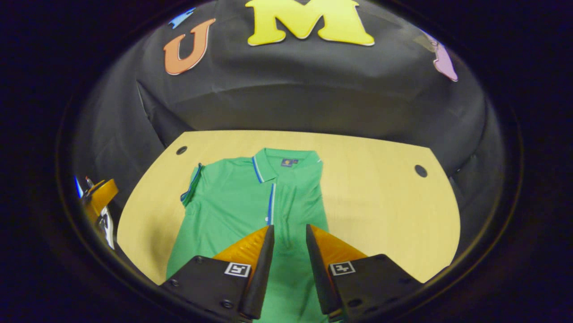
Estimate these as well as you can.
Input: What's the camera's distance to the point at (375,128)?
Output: 16 in.
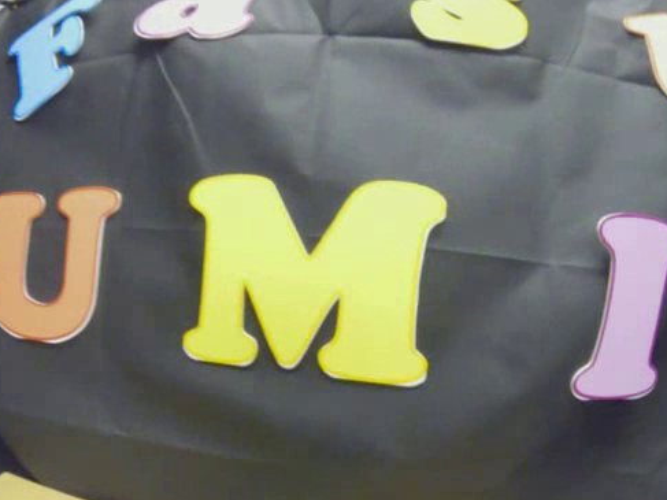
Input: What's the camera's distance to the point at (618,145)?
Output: 22 in.
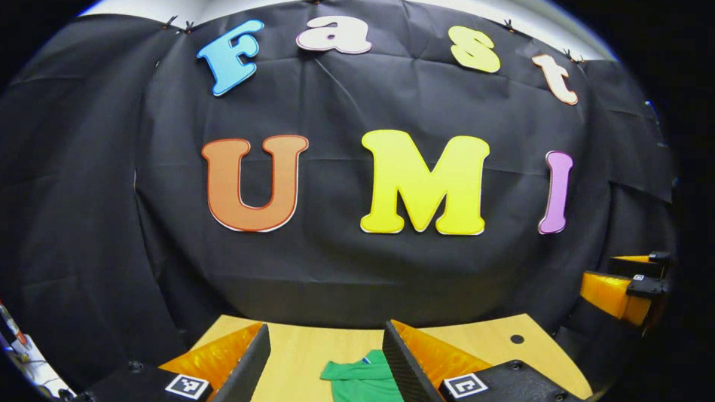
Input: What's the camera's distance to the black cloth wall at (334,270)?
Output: 24 in.
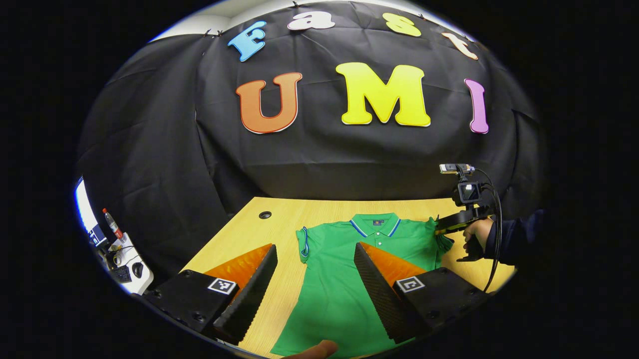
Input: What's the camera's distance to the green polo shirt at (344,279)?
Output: 12 in.
